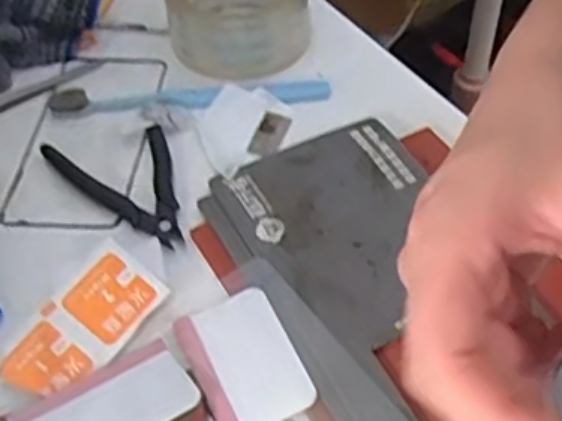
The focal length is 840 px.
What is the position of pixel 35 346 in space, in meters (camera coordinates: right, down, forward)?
(-0.120, 0.067, 0.429)

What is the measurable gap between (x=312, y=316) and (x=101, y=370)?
110mm

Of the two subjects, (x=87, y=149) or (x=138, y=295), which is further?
(x=87, y=149)

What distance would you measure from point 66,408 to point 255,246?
13.1 centimetres

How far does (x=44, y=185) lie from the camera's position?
51.7 centimetres

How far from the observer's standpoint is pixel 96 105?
56.6cm

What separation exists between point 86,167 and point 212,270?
11.9 cm

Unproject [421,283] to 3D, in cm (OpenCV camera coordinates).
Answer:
(3.9, 2.0, 23.2)

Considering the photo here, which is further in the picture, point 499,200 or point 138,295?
point 138,295

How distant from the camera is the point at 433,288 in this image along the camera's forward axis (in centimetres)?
22.8

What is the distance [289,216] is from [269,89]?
120mm

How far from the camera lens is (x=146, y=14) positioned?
0.638m

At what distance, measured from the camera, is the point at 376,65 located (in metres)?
0.580

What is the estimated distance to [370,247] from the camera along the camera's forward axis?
47.1 cm

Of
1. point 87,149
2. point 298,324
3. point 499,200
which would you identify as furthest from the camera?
point 87,149

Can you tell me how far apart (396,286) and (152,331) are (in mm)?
132

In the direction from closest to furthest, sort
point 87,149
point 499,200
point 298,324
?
point 499,200
point 298,324
point 87,149

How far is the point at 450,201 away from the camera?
0.790 ft

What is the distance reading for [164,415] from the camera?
405 millimetres

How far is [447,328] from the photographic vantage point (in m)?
0.222

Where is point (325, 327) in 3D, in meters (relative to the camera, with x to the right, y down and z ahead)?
(0.024, 0.061, 0.438)

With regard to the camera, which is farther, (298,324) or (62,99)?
(62,99)

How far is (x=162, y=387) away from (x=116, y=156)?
175 millimetres
